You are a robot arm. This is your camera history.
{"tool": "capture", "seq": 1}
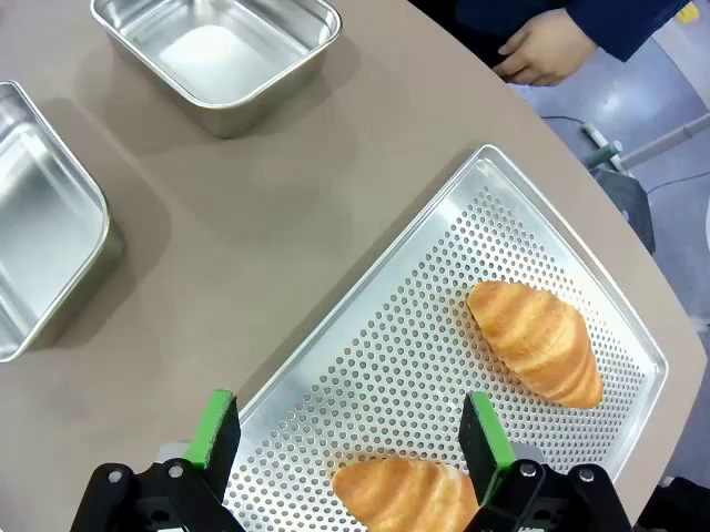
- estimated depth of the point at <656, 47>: 71.4 inches.
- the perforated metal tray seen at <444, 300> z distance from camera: 11.2 inches.
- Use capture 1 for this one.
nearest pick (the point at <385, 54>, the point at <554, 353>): The point at <554, 353>.
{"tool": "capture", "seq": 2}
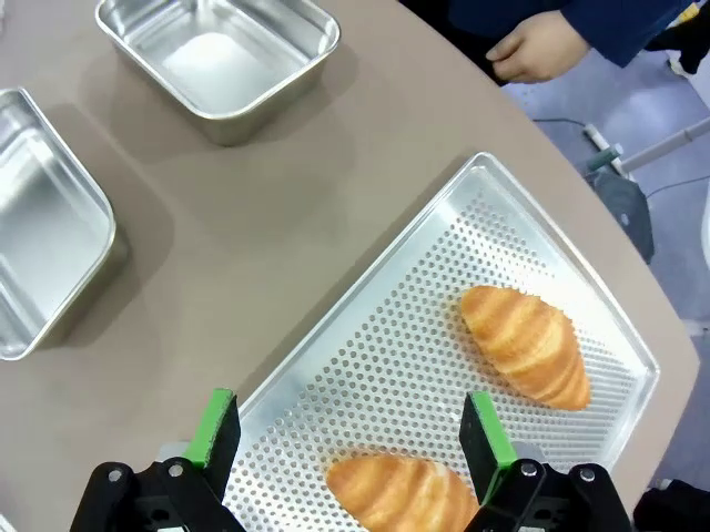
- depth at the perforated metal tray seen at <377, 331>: 11.2 inches.
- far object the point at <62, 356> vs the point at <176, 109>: The point at <176, 109>.
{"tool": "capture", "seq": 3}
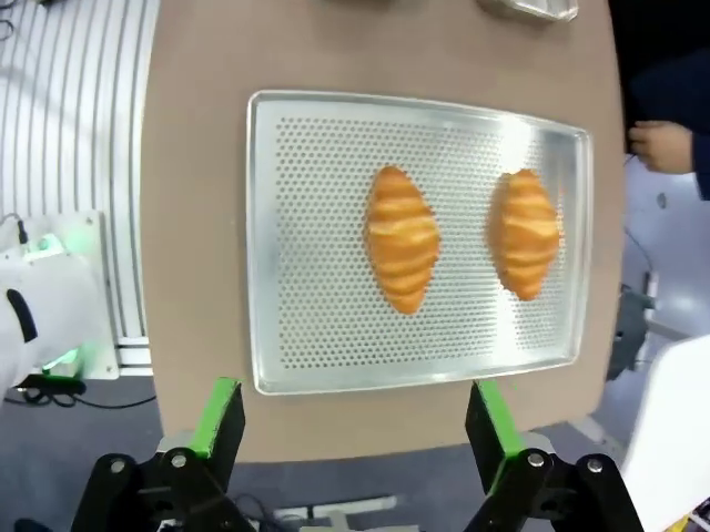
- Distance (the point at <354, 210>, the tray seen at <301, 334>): 5.4 inches.
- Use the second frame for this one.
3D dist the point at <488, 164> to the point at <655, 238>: 66.4 inches.
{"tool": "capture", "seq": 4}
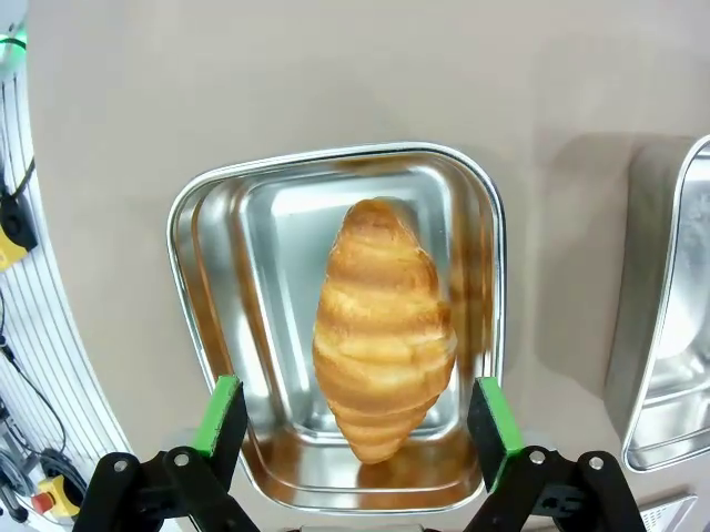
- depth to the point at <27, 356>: 18.3 inches.
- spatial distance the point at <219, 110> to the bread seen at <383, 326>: 5.2 inches.
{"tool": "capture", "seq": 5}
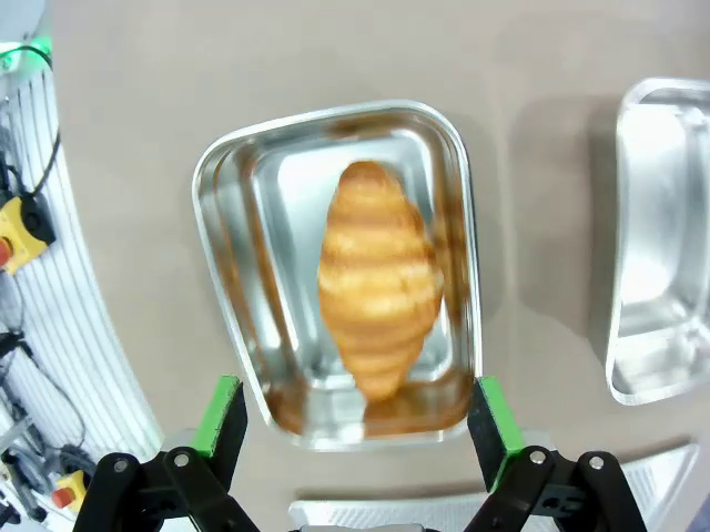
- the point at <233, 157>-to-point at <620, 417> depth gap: 2.8 inches.
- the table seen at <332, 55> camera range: 8.0 inches.
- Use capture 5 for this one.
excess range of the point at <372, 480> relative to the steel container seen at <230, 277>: 4.2 inches.
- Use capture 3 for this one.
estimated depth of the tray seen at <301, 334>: 16.0 inches.
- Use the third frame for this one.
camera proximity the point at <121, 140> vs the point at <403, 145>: The point at <403, 145>.
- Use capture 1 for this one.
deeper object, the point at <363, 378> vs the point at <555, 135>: The point at <555, 135>.
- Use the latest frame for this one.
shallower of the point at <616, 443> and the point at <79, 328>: The point at <616, 443>.
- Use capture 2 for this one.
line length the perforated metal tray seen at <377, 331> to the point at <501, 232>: 5.2 inches.
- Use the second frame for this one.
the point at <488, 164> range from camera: 12.4 inches.
